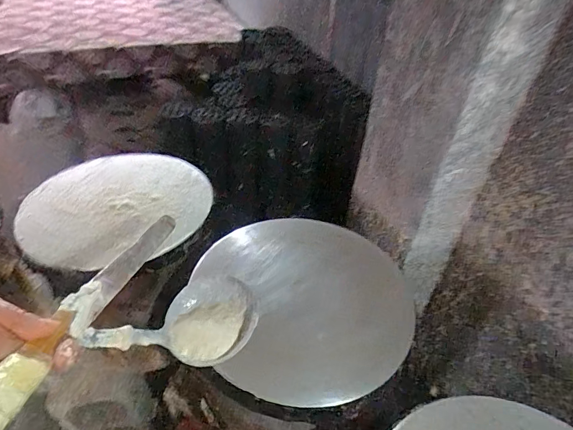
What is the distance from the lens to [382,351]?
21.83 inches

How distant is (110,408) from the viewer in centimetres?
100.7

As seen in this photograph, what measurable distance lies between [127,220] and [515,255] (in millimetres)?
752

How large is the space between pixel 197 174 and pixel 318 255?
37.8 centimetres

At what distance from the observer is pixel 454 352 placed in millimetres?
886

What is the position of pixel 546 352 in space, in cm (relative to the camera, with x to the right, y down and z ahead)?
(46.4, 24.5, 65.9)

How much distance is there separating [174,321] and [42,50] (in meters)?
1.84

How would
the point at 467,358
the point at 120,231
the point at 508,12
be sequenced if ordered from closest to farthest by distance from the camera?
the point at 508,12
the point at 120,231
the point at 467,358

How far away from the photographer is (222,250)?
2.370 feet

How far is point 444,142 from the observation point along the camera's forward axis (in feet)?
2.08

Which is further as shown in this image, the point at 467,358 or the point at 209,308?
the point at 467,358

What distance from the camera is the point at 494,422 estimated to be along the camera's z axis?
0.49 meters

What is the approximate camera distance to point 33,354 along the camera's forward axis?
0.27 m

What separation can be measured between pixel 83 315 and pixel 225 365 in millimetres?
249

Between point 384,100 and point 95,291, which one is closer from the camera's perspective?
point 95,291

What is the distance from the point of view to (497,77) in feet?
1.81

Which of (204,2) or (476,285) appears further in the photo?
(204,2)

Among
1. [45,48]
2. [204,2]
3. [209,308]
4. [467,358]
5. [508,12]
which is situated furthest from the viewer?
[204,2]

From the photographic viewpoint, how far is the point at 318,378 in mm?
527

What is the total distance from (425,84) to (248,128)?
0.61 meters

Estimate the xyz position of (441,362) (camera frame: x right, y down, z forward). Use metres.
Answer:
(0.385, 0.365, 0.914)

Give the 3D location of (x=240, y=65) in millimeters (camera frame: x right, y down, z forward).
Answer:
(-205, -670, 1659)

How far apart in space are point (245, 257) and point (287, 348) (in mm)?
210
